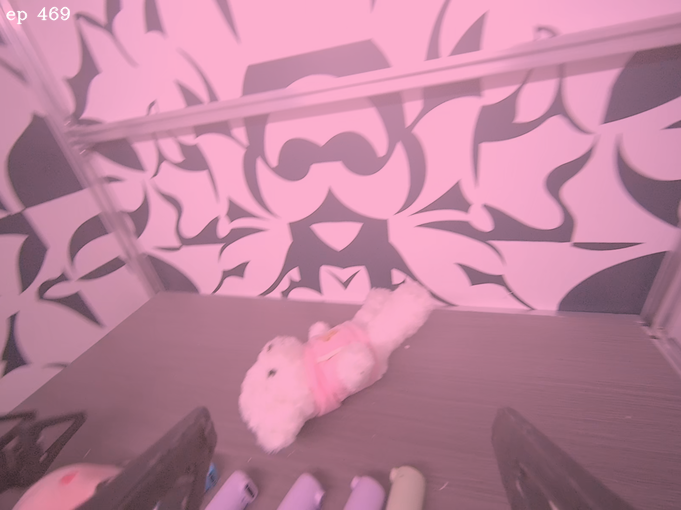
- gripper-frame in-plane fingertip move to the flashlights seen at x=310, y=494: Left by 55 mm / down by 277 mm
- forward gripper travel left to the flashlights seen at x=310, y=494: 112 mm
